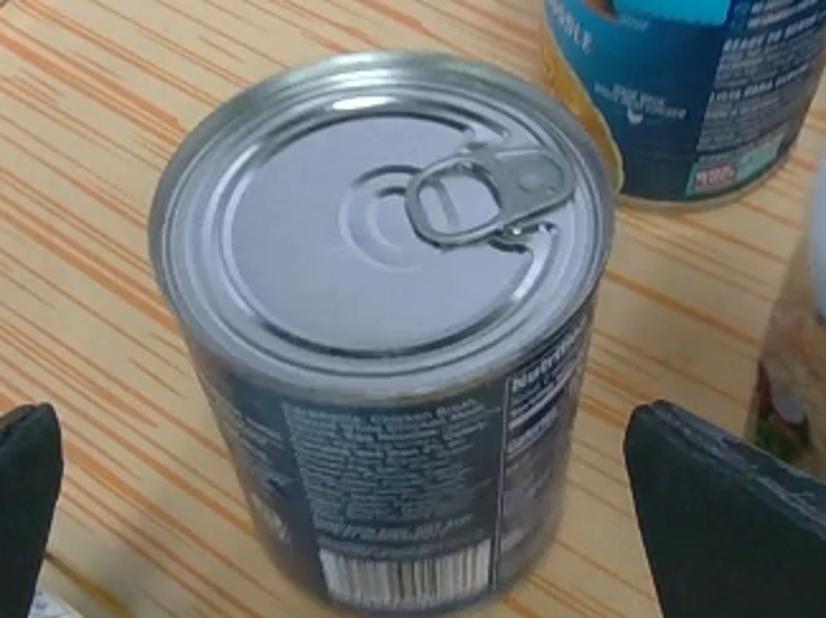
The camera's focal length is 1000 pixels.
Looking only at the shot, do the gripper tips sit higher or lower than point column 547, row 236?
lower
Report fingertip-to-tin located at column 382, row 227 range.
46 mm
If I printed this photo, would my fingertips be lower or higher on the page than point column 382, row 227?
lower
